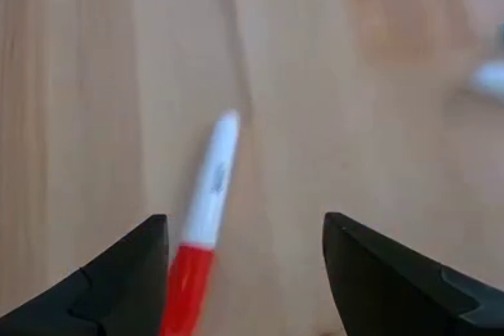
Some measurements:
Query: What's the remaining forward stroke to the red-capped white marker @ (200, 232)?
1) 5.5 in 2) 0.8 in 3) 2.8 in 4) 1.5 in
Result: 4
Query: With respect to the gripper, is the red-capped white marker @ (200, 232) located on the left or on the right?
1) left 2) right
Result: 1
